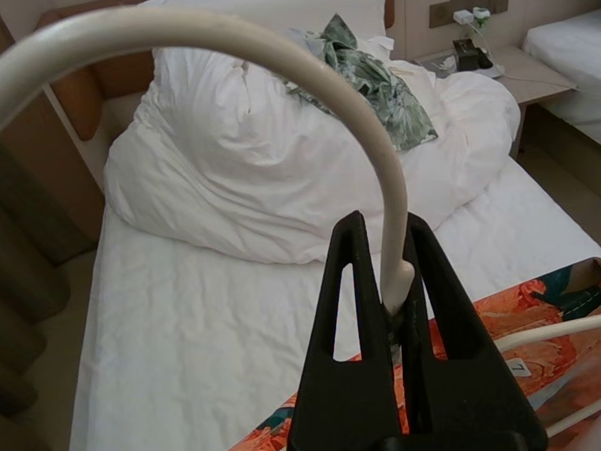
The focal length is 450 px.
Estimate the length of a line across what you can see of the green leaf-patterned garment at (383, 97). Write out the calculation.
Physical size: about 36.1 cm
Opposite edges: (323, 31), (424, 141)
Apparent size = sqrt((424 - 323)^2 + (141 - 31)^2) = 149 px
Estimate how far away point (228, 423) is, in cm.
81.7
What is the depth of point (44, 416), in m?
1.477
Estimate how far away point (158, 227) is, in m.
1.160
